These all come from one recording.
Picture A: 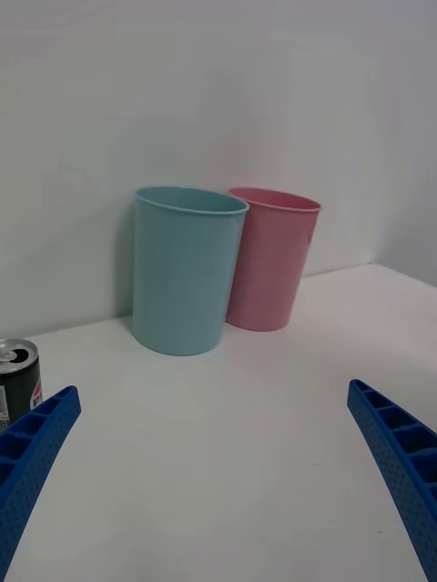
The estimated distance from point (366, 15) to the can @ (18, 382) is 0.827 meters.
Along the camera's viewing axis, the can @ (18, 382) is 0.320 meters out.
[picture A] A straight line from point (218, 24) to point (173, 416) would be 0.546 meters long.
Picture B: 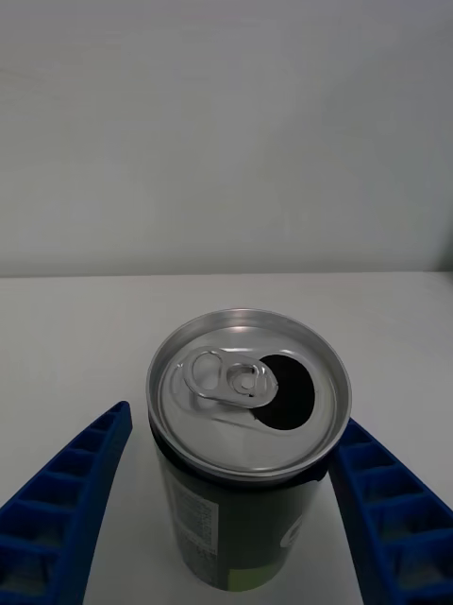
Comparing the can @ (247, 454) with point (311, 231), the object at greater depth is point (311, 231).
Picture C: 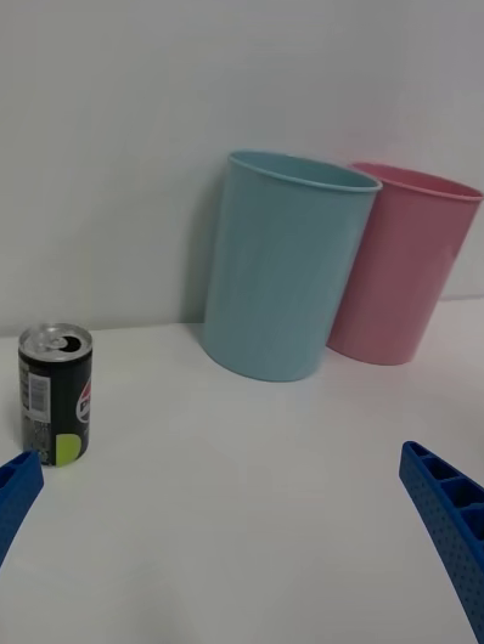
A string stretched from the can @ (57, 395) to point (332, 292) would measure 0.299 meters.
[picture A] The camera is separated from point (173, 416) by 0.424 meters.
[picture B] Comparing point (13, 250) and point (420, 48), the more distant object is point (13, 250).
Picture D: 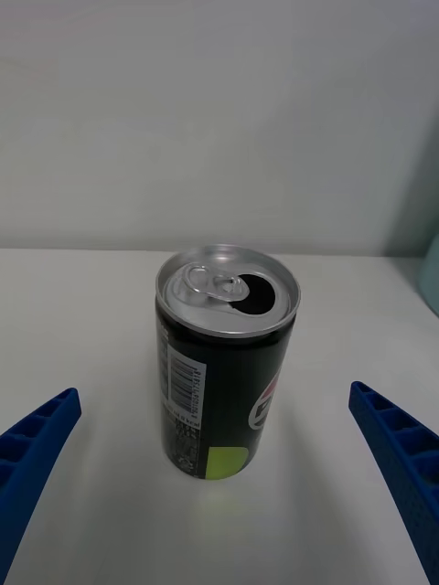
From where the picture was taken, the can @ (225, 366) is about 0.118 meters away.
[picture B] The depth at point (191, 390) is 0.095 meters.
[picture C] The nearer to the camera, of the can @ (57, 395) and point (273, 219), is the can @ (57, 395).
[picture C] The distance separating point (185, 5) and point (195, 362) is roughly 0.362 meters.
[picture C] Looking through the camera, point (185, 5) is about 0.453 meters away.
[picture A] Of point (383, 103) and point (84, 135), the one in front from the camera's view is point (84, 135).
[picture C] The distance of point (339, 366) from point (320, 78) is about 0.341 meters.
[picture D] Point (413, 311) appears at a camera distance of 0.299 meters.
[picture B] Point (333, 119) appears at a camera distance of 0.239 meters.
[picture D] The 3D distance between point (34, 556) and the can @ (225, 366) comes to 0.114 meters.
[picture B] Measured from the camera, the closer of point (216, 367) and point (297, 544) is point (216, 367).
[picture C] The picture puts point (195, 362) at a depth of 0.550 meters.
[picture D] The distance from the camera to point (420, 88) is 0.269 meters.
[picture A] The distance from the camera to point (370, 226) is 0.970 meters.
